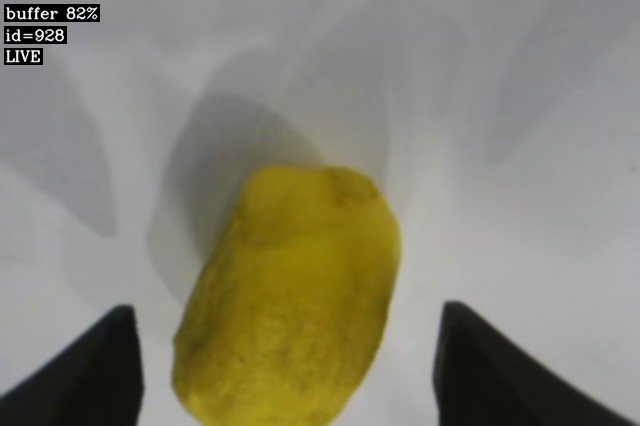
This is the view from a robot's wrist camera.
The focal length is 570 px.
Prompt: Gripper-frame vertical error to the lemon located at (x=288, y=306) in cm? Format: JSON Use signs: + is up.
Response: {"up_cm": 1.0}

